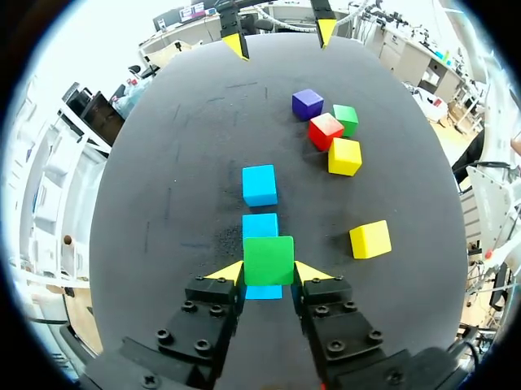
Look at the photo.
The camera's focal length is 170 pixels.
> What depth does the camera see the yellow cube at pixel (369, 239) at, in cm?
13.0 centimetres
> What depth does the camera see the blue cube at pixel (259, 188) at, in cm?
15.4 centimetres
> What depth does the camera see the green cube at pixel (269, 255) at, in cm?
10.1 centimetres
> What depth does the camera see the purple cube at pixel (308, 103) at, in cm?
18.8 centimetres
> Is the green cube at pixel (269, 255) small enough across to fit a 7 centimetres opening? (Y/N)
Y
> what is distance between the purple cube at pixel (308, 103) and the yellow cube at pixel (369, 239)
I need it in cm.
17.1 centimetres
